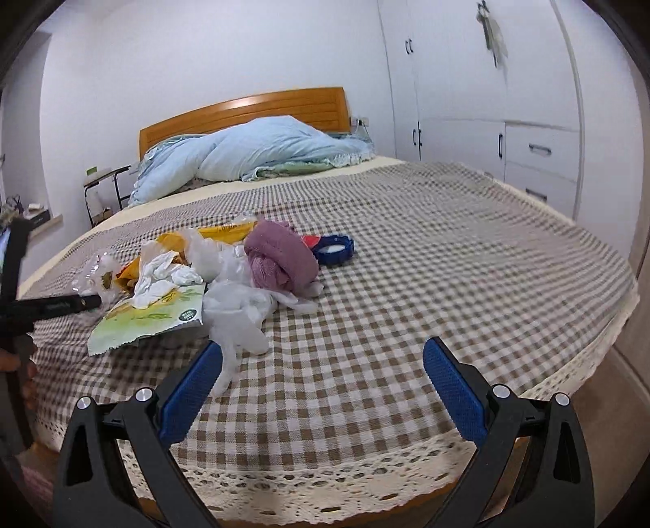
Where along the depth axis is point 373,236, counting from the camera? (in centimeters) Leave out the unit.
34.9
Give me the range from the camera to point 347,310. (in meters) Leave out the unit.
0.214
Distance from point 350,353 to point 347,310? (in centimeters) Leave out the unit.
5.0
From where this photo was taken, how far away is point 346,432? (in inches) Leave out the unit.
4.6
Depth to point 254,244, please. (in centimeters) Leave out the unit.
22.1
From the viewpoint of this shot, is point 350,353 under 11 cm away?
No.
